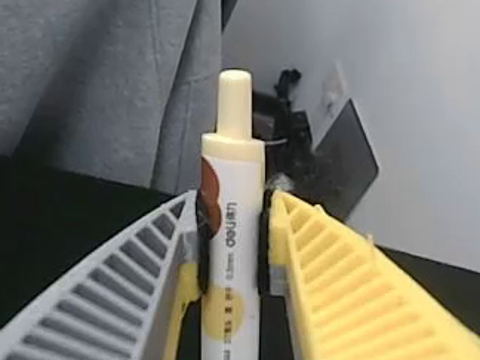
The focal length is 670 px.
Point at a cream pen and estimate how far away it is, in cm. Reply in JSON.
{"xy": [233, 245], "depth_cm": 13.6}
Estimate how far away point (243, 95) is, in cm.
13.9
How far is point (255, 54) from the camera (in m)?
2.180
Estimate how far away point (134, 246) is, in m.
0.112
